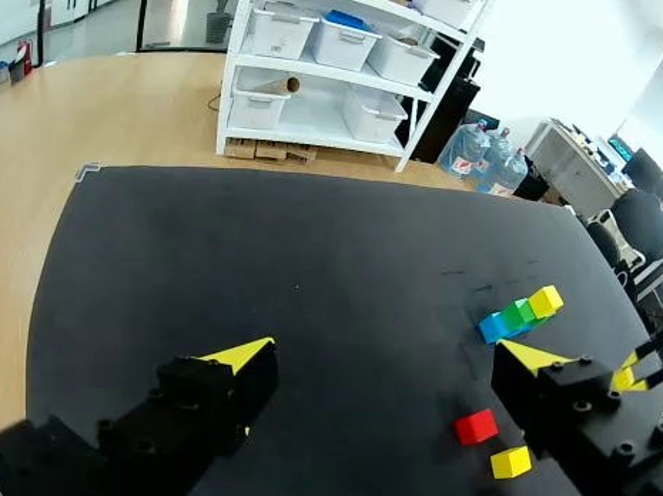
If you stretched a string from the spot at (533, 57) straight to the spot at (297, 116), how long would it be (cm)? 193.0 cm
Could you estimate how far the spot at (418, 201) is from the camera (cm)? 47.9 cm
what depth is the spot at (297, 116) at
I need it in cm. 159.5 cm
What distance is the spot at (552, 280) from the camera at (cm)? 46.1 cm
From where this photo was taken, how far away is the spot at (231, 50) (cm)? 107.5 cm
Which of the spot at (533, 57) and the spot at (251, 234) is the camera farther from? the spot at (533, 57)
